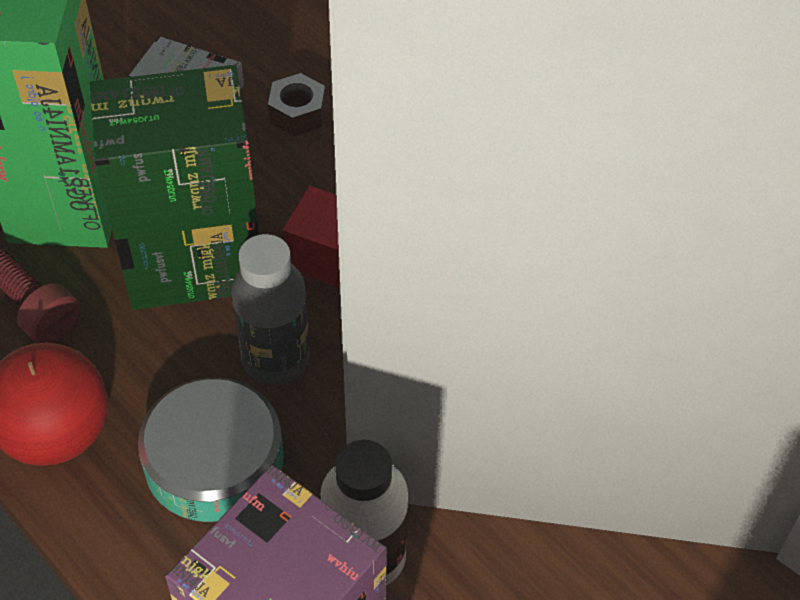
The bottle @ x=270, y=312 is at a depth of 0.827 metres.
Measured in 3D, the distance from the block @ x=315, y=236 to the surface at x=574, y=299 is 0.294 metres.
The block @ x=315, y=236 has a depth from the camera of 0.907 metres.
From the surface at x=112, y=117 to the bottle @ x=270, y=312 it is 0.148 metres.
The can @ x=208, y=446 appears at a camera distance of 0.823 metres.
